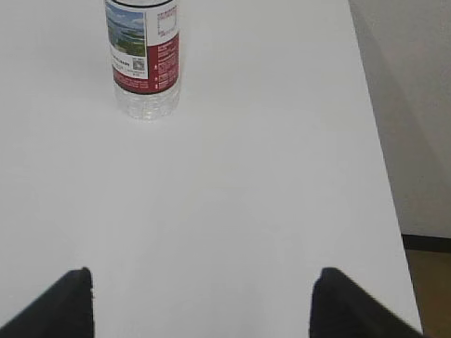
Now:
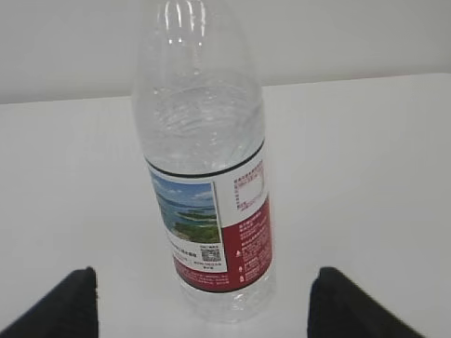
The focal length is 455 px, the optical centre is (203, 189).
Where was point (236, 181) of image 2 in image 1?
[159, 14]
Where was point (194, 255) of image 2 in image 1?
[128, 64]
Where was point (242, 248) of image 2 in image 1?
[158, 63]
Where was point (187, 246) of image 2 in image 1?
[123, 57]
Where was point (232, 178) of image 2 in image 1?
[156, 12]
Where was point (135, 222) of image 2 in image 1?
[83, 50]
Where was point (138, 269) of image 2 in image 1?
[84, 81]
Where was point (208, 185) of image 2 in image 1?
[141, 14]
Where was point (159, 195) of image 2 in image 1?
[109, 18]
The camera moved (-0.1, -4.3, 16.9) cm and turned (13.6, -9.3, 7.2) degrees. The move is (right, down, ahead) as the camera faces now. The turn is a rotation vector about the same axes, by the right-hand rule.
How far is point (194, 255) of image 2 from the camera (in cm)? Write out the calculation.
Match in image 1: (128, 64)
Lens distortion: small
With the camera's turn undone = (128, 64) rotated by (-13.6, 9.3, -7.2) degrees = (196, 181)
Parallax in y = 181 - 255 = -74 px
Pixels from centre = 181 - 189 = -8 px
Depth = (focal length * move down - pixels from centre * move ahead) / parallax = (455 * (-4.3) - (-8) * 16.9) / (-74) = (-1956.5 - (-135.2)) / (-74) = -1821.3 / (-74) = 24.6 cm
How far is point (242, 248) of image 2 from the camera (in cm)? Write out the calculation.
Match in image 1: (158, 63)
Lens distortion: small
With the camera's turn undone = (158, 63) rotated by (-13.6, 9.3, -7.2) degrees = (224, 176)
Parallax in y = 176 - 248 = -72 px
Pixels from centre = 176 - 189 = -13 px
Depth = (focal length * move down - pixels from centre * move ahead) / parallax = (455 * (-4.3) - (-13) * 16.9) / (-72) = (-1956.5 - (-219.7)) / (-72) = -1736.8 / (-72) = 24.1 cm
